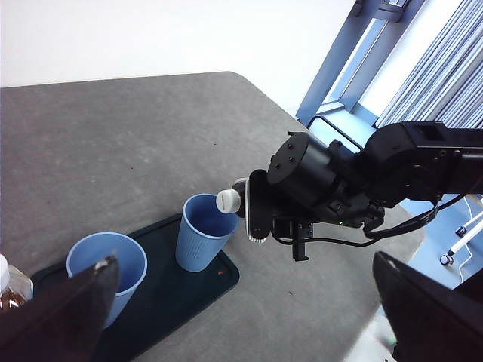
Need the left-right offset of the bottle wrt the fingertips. left by 183 mm
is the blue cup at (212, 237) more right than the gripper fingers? no
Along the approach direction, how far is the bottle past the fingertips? ~120 mm
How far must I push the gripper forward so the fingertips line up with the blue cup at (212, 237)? ~312 mm
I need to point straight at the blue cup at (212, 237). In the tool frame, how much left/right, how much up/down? left by 49 mm and down by 169 mm
